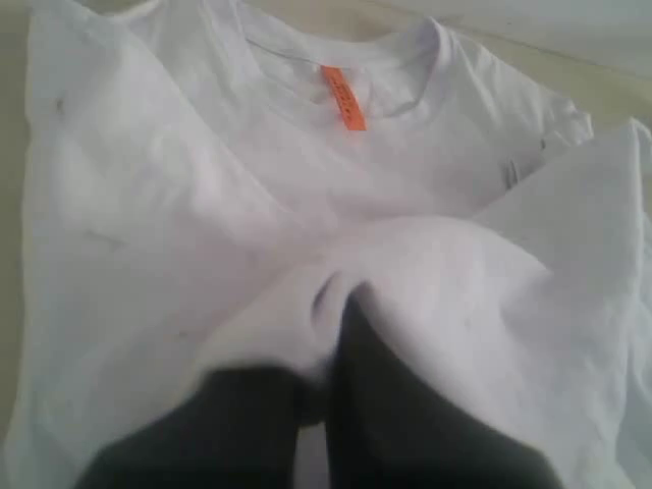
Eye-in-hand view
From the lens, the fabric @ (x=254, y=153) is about 28.4 centimetres away.
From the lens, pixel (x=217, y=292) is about 23.1 centimetres away.
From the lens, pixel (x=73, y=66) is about 23.7 centimetres away.
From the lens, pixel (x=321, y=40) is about 35.3 centimetres away.
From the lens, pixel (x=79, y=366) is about 19.8 centimetres away.
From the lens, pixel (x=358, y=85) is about 35.2 centimetres away.
